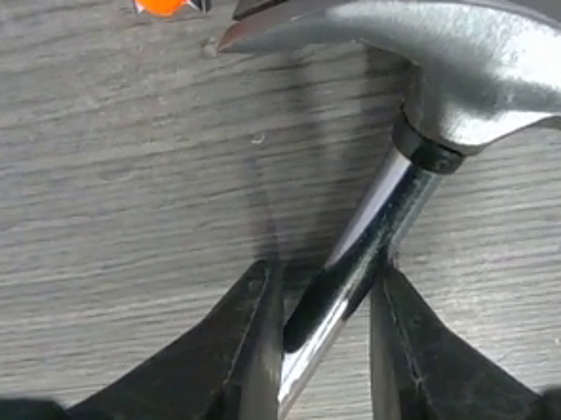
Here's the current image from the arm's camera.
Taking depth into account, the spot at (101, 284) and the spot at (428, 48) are 0.084 m apart.
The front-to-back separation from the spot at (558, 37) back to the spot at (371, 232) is 0.026 m.
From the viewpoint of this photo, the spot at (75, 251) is 0.150 m away.
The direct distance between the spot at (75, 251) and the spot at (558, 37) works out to 0.098 m.
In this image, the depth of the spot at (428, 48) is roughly 0.108 m.
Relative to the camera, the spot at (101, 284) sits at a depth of 0.155 m.
